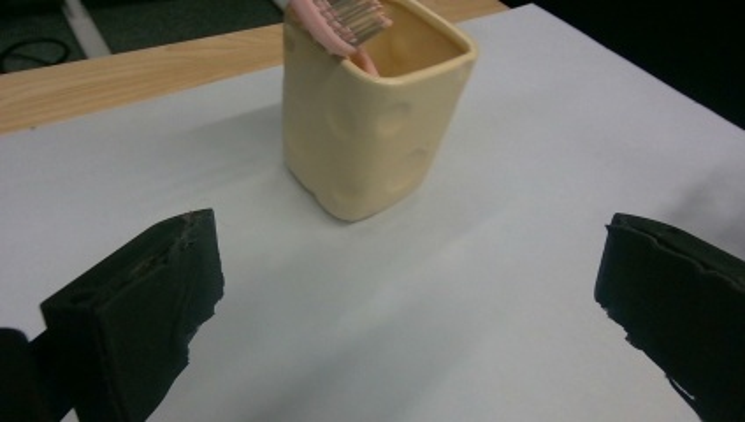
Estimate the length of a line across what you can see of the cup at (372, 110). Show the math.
Actual size ≈ 9.8 cm
Edges: (284, 109), (454, 112)
Size in pixels = √((454 - 284)² + (112 - 109)²) = 170 px
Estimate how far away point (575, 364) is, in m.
0.220
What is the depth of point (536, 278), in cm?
25.2
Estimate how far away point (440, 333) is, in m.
0.216
